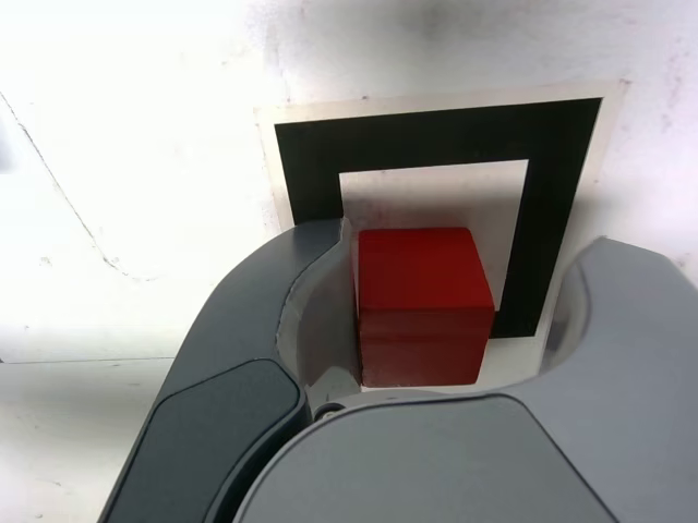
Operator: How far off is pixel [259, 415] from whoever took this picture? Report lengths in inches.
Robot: 2.6 inches
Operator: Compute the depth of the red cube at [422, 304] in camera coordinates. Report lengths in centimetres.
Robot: 12.4 centimetres
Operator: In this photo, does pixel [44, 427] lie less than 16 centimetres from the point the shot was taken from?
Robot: No
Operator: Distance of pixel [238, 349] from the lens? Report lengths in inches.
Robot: 3.1 inches
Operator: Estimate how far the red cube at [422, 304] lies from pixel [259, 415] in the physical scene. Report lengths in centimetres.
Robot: 6.9 centimetres
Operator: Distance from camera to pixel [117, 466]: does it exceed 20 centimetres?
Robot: Yes
